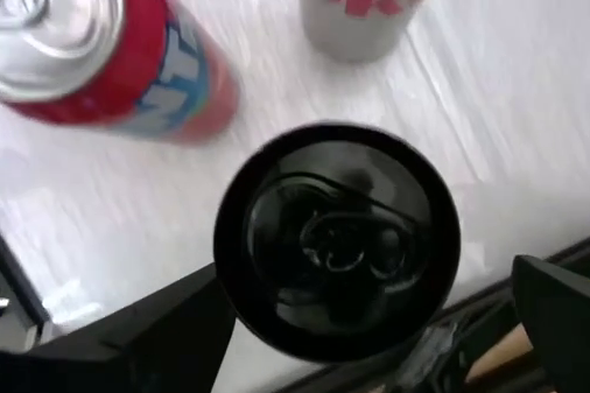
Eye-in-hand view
**Question:** Which sits nearest the claw tips: the red Fanta can @ 112,64 or the silver can @ 353,28? Tell me briefly.
**Answer:** Go with the red Fanta can.

